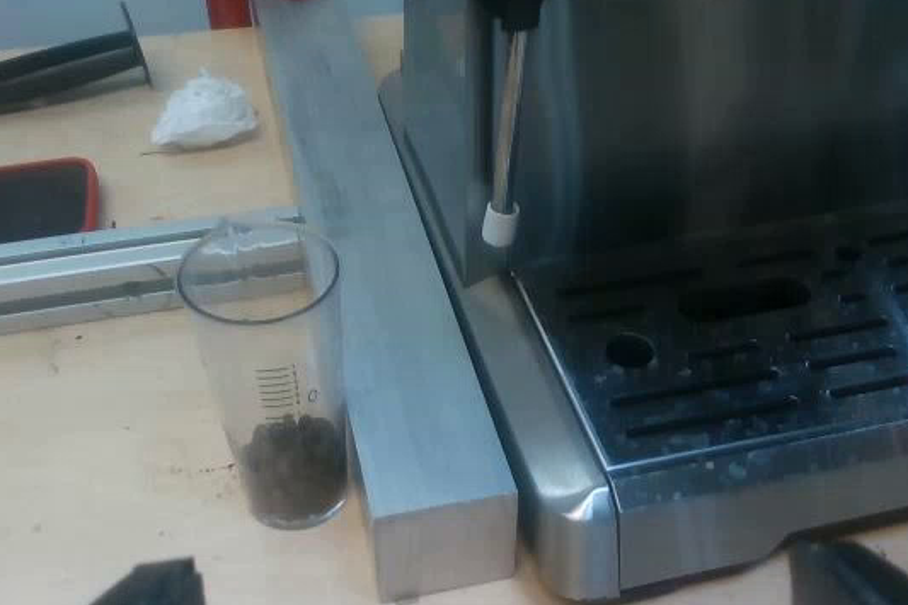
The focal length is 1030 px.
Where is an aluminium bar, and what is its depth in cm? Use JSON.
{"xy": [389, 346], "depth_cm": 39.6}
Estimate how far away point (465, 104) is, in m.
0.38
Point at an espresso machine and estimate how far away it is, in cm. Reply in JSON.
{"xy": [712, 210], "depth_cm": 43.0}
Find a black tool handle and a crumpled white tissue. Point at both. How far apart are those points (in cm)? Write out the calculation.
Black tool handle: pixel (31, 77), depth ≈ 59.0 cm
Crumpled white tissue: pixel (205, 111), depth ≈ 55.9 cm
Difference across the image ≈ 10.9 cm
Depth difference = 59.0 − 55.9 = 3.1 cm
Straight-line distance = √(difference across the image² + depth difference²) = √(10.9² + 3.1²) = 11.3 cm
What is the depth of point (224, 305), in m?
0.36
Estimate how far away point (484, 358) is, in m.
0.39
